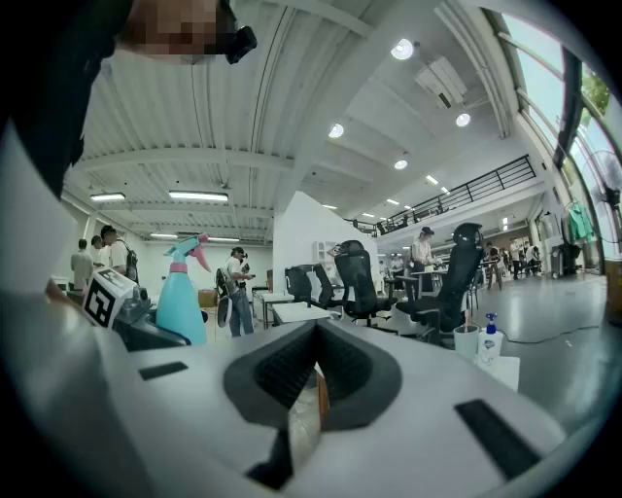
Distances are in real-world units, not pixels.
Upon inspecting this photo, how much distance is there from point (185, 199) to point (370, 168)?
691.5 centimetres

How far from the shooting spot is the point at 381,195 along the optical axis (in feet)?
21.84

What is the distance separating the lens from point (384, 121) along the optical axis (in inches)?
141.79

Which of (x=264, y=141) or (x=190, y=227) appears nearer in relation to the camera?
(x=264, y=141)

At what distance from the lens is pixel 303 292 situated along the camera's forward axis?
2756 millimetres

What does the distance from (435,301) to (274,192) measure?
10.841 feet

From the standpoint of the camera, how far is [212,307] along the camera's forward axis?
459.0cm

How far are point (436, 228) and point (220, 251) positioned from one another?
27.366 ft

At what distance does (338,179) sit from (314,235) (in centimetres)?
374.7

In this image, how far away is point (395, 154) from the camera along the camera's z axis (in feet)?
16.40

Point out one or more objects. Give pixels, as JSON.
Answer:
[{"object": "spray bottle", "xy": [181, 297]}]

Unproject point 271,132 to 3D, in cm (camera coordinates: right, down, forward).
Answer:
(-59.1, -150.5, 160.0)

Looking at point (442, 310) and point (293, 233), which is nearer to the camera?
point (442, 310)

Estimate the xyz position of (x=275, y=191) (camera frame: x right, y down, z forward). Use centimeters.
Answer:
(-89.0, -122.0, 300.5)

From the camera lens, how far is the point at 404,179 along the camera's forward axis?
5.70 meters

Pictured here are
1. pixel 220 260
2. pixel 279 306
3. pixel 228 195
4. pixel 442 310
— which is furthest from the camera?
pixel 220 260

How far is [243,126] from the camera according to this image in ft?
4.71

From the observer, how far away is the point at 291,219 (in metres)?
4.04
